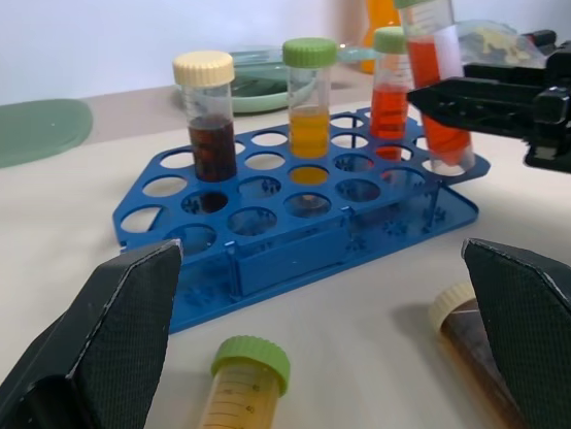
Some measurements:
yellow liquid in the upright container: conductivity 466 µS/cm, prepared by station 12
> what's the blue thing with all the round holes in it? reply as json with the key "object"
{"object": "tube rack"}
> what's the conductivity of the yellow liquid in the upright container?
its conductivity is 466 µS/cm.
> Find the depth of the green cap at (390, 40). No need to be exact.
The depth is 26 centimeters.
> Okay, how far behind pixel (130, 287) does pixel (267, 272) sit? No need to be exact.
I'd say 16 centimeters.
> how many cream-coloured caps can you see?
there are two cream-coloured caps.
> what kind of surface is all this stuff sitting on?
a plain white tabletop
